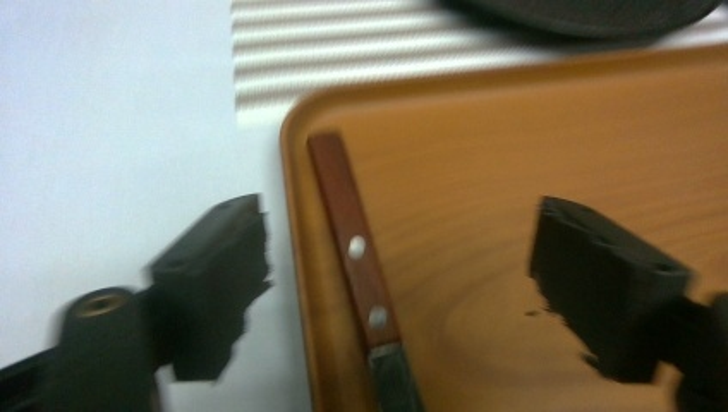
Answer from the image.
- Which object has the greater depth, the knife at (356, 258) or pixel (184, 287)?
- Probably the knife at (356, 258).
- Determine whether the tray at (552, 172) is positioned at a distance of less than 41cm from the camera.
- Yes.
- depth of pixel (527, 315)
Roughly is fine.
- The camera is 14cm from pixel (527, 315).
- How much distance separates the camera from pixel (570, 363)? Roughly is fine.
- Roughly 13cm.
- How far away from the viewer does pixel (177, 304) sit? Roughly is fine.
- Maybe 7cm.
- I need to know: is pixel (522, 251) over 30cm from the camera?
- No.
